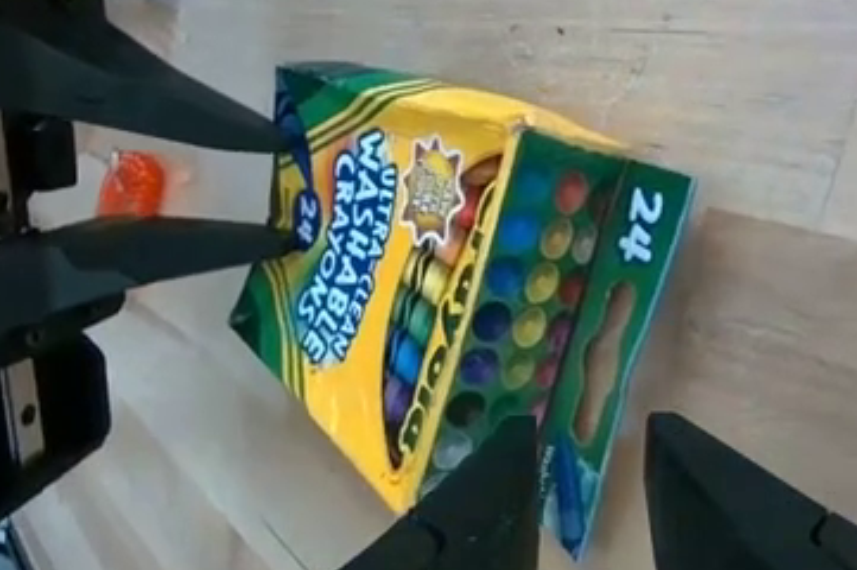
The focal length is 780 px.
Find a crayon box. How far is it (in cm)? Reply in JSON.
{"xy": [449, 317], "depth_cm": 13.4}
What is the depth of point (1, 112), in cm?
19.5
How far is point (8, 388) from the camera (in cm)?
20.8
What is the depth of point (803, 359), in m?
0.117
